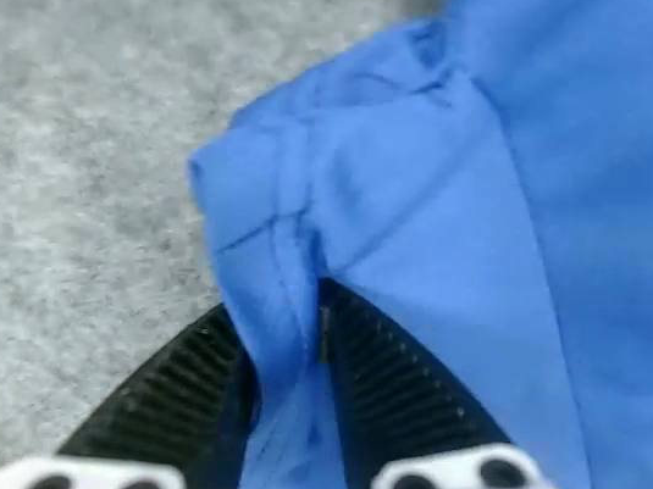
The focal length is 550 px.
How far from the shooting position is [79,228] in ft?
0.372

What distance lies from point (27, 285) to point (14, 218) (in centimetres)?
1.6

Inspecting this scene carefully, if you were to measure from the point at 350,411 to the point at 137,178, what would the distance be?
0.059 meters

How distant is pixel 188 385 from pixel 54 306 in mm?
47

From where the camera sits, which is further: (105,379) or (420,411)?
(105,379)

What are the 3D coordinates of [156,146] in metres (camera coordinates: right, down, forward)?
(-0.032, -0.019, 0.105)

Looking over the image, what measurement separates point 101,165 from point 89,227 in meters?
0.014

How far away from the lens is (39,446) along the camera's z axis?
0.144 meters

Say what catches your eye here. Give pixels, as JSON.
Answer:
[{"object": "blue shirt", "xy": [359, 178]}]

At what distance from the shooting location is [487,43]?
92 mm

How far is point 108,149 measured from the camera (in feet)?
0.344

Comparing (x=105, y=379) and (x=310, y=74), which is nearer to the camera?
(x=310, y=74)

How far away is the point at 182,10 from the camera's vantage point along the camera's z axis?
9.2 cm

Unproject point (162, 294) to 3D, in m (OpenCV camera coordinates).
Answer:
(-0.035, 0.011, 0.121)

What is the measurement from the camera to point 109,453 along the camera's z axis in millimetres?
81

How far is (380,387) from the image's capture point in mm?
96

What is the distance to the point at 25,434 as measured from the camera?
0.142 meters

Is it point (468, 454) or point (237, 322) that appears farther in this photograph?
point (237, 322)
